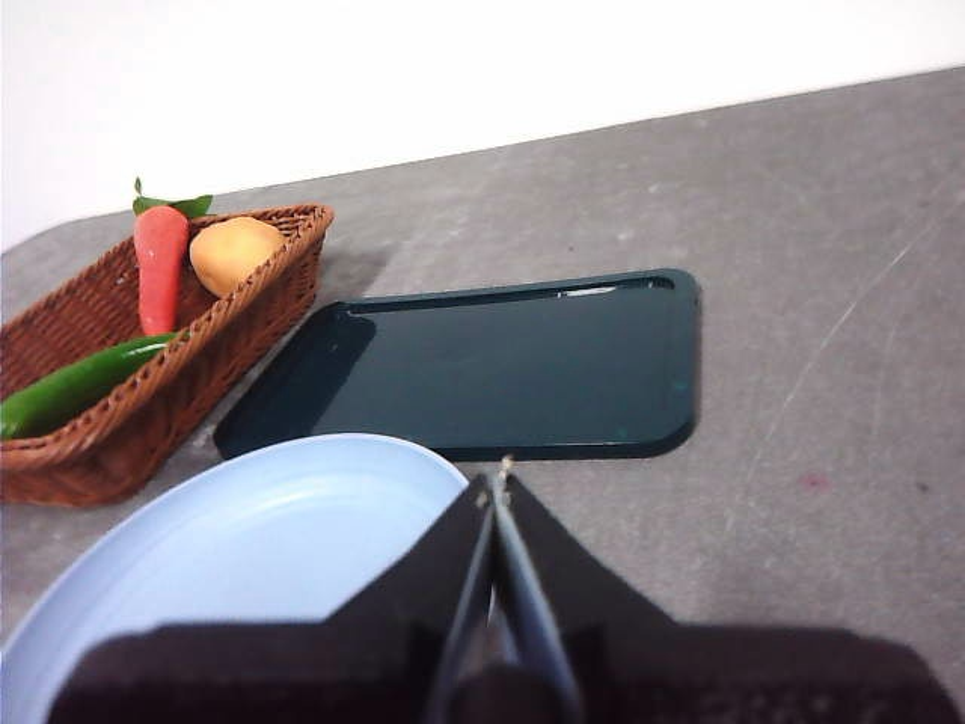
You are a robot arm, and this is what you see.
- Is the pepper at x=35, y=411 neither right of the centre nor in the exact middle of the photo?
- yes
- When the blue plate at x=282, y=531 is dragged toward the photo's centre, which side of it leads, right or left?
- right
